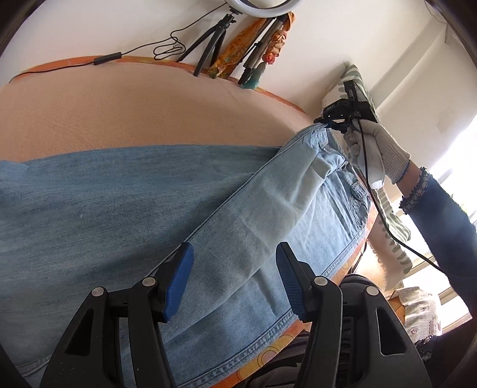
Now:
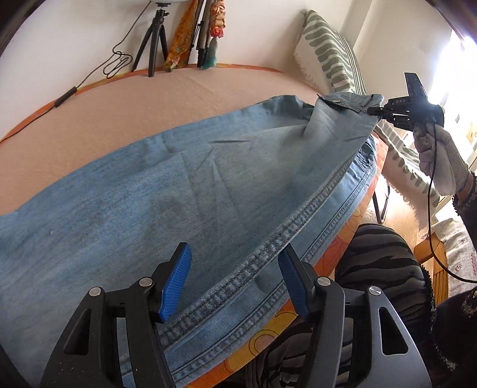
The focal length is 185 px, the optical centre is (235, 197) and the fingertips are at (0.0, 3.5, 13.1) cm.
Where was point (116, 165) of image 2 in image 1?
[163, 163]
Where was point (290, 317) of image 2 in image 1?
[288, 339]
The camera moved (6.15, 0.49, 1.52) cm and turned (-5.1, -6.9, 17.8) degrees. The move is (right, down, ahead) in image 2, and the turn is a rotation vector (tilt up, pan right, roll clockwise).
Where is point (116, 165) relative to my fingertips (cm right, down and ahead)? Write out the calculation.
Match in image 1: (163, 163)
Lens distortion: too large to triangulate
Depth ≈ 16.2 cm
Right of the camera ≈ -12.5 cm
Down from the camera ≈ -3.4 cm
Offset = (right, down, depth) − fingertips = (-12.5, -3.4, 16.2) − (0.0, 3.5, 13.1) = (-12.5, -6.9, 3.1) cm
Is that point where the fingertips would close? no
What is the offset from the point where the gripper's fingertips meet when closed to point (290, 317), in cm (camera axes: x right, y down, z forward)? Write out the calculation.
Match in image 1: (288, 339)
Lens distortion: too large to triangulate
Depth ≈ 11.9 cm
Right of the camera ≈ 4.4 cm
Down from the camera ≈ 9.5 cm
Offset = (right, down, depth) − fingertips = (4.4, 9.5, 11.9) − (0.0, 3.5, 13.1) = (4.4, 6.0, -1.2) cm
Is that point where the fingertips would close? no
